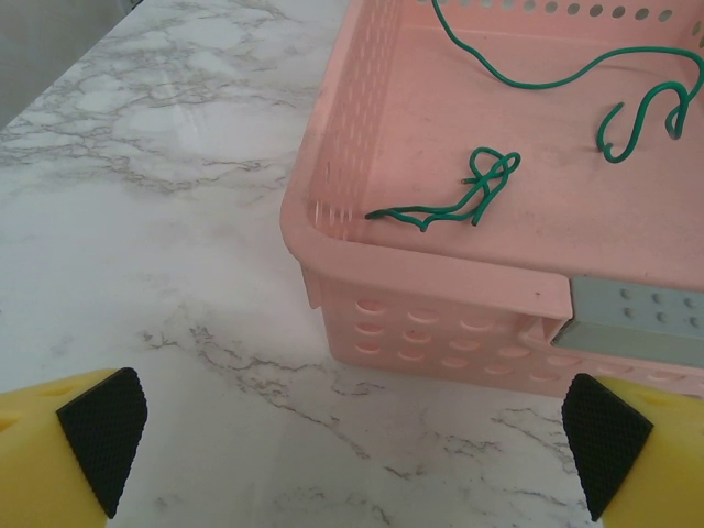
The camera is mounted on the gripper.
- Which of the surface at column 562, row 70 and the surface at column 344, row 119 is at the front, depth-wise?
A) the surface at column 562, row 70 B) the surface at column 344, row 119
- B
- How far from the camera would you say the surface at column 389, row 182 is?
A) 219 mm B) 100 mm
- A
- The surface at column 625, row 263 and the surface at column 608, row 345: which one is nearer to the camera?
A) the surface at column 625, row 263 B) the surface at column 608, row 345
- B
- Compute the depth of the surface at column 353, row 476 in camera coordinates.
A) 142 mm B) 93 mm
- A
- What distance is the surface at column 188, row 426 from the camera at?
A) 151 mm B) 107 mm C) 213 mm
- A
